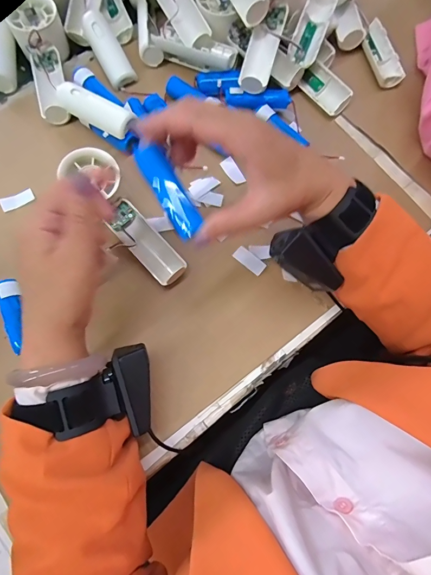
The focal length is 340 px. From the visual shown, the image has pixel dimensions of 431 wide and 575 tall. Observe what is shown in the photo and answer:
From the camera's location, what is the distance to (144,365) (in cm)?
27.8

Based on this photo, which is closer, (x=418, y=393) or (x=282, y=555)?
(x=282, y=555)

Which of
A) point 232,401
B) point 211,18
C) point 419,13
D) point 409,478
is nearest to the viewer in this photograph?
point 409,478

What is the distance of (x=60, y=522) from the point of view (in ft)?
0.716

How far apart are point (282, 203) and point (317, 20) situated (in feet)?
1.028

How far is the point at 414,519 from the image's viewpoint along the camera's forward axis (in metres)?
0.193

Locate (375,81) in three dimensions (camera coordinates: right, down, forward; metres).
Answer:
(0.197, -0.252, 0.427)

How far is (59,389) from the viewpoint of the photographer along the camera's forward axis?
0.237m

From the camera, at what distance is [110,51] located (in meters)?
0.412

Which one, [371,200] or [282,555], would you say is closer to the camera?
[282,555]

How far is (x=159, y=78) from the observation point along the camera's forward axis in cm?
41.8

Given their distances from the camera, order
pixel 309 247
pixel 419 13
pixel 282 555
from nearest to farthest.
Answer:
1. pixel 282 555
2. pixel 309 247
3. pixel 419 13

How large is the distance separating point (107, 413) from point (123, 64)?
394 mm

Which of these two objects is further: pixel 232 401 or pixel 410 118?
pixel 410 118

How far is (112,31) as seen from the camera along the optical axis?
1.401 feet

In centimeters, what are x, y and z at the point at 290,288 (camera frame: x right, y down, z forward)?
(7.9, 0.2, 35.8)

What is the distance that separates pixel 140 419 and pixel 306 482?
0.446ft

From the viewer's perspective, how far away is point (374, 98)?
42.9cm

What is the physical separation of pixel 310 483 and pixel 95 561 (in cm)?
15.7

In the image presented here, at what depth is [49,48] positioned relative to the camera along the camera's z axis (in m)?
0.407

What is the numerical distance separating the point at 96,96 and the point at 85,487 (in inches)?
14.78

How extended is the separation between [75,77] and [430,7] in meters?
0.463

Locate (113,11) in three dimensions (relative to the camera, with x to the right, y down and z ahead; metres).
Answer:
(-0.131, -0.352, 0.447)
